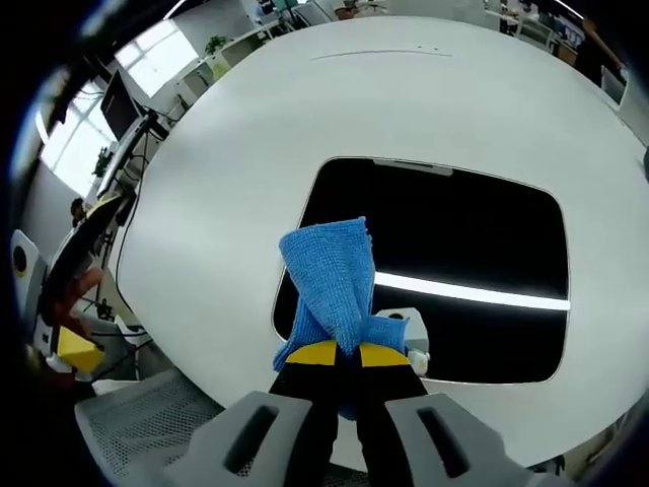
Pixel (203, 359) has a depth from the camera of 16 centimetres.
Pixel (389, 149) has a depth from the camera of 18 centimetres.
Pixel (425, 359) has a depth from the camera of 11 centimetres.
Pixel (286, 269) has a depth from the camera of 16 centimetres.
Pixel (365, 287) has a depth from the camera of 12 centimetres.
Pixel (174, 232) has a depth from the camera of 24 centimetres.
